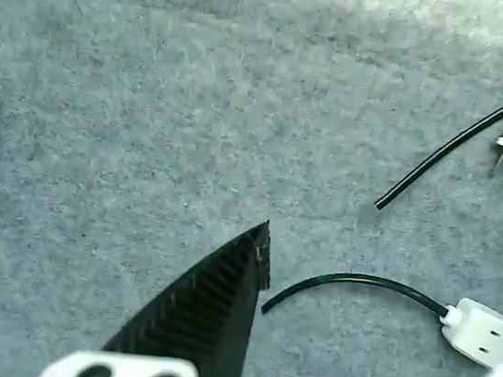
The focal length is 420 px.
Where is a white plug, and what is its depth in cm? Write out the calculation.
Position in the image: (476, 331)
Edge pixels: (467, 355), (493, 311)
Apparent span = √((493 − 467)² + (355 − 311)²) = 51 px
True span ≈ 3.0 cm
Distance = focal length × true span ÷ apparent span = 420 × 3.0 ÷ 51 = 24.7 cm
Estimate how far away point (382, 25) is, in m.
0.21
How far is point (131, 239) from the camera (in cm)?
24.6
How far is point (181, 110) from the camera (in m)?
0.22
